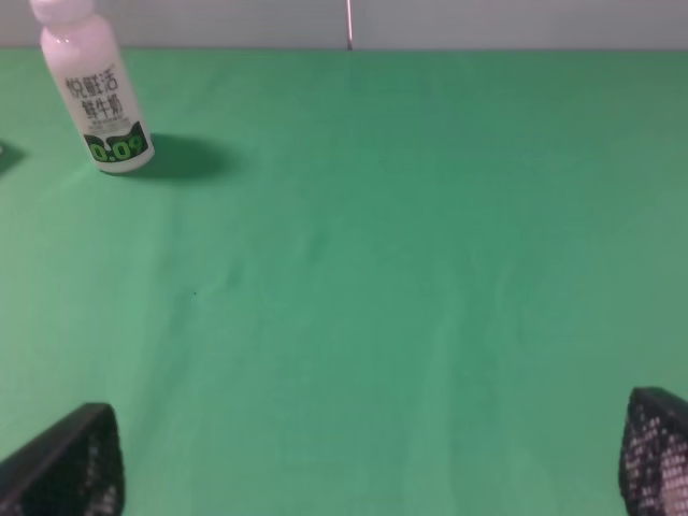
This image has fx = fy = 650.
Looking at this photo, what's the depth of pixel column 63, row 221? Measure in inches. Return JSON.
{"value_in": 20.8}

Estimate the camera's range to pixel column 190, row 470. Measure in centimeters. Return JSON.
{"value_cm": 36.9}

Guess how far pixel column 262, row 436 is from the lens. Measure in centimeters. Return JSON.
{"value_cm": 38.2}

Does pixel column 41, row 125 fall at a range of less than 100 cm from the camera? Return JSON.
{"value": true}

